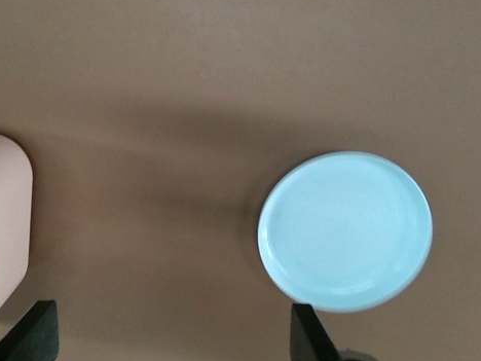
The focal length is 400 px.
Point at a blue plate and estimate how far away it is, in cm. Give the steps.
Location: (344, 228)
Edge pixels: (258, 231), (432, 231)
Size in the image = 432 - 258 = 174 px
Physical size ≈ 18.6 cm
Depth = focal length × physical size / size in the image = 400 × 18.6 / 174 = 42.8 cm
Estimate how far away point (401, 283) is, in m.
0.441
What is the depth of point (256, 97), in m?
0.419
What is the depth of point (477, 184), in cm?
42.6
